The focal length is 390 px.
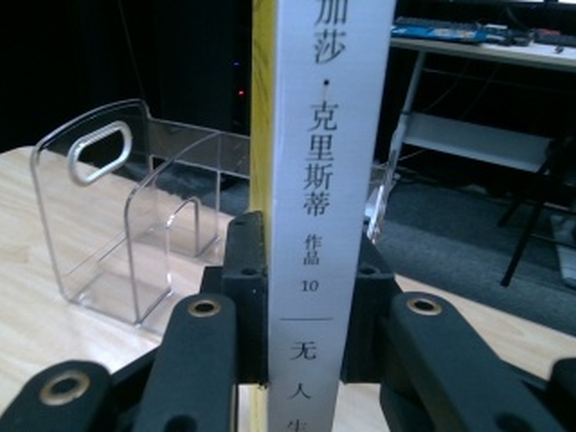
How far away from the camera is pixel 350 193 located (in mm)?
63

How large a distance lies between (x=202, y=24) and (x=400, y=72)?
0.996 m

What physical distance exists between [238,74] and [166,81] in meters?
0.262

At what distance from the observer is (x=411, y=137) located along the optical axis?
1.857 metres

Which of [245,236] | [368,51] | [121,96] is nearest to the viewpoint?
[368,51]

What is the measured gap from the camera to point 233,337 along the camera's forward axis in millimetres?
62

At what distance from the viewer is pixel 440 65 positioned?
1809 millimetres

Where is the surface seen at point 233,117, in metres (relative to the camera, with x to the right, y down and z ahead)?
(-0.208, -0.369, 1.458)

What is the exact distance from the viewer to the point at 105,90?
138.0 cm

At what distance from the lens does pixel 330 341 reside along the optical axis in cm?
7.6

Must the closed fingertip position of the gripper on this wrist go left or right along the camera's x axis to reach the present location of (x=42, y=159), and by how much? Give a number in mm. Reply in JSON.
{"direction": "left", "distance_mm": 175}

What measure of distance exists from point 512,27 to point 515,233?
83.7cm

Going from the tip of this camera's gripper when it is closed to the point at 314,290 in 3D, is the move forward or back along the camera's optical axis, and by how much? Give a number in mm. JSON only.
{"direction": "back", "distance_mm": 42}

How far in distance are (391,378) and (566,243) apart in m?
1.993

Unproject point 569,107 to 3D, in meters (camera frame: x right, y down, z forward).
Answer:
(1.153, -0.448, 1.696)

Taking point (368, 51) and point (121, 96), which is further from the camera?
point (121, 96)

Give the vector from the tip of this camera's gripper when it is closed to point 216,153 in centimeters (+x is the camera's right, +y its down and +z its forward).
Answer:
(-6.7, -6.5, 25.4)

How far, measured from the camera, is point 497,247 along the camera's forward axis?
166.3 centimetres

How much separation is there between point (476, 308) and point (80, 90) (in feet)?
4.773

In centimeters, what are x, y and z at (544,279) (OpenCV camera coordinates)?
(94.1, 23.6, 151.3)

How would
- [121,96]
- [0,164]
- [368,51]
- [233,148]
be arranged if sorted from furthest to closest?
[121,96]
[0,164]
[233,148]
[368,51]

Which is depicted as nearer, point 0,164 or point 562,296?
point 0,164

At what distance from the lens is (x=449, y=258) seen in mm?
1569

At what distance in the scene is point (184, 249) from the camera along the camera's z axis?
400 millimetres

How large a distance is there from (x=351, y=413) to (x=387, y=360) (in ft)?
0.754

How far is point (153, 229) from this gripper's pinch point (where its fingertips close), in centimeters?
20.9

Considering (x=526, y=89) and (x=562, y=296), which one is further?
(x=526, y=89)
